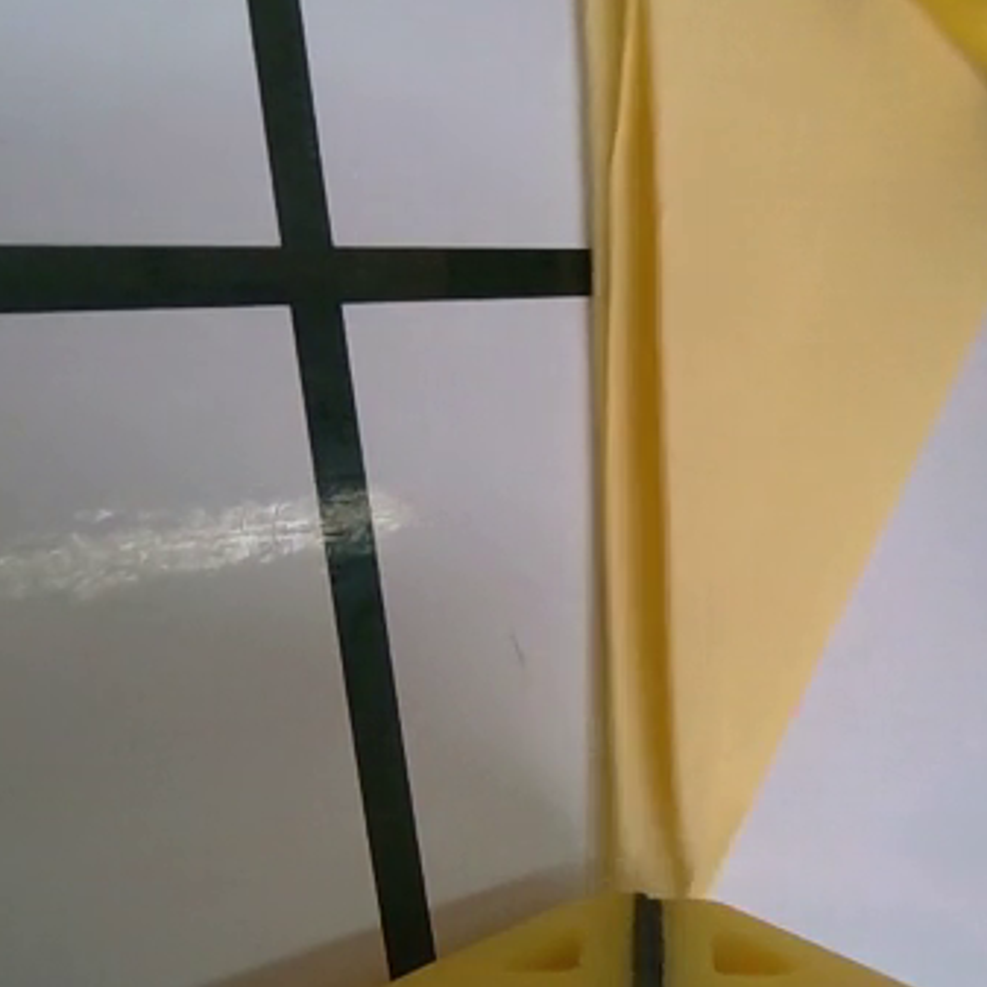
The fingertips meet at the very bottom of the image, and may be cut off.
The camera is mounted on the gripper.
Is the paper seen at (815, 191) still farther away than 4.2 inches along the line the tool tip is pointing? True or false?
false
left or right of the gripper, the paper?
Should be right.
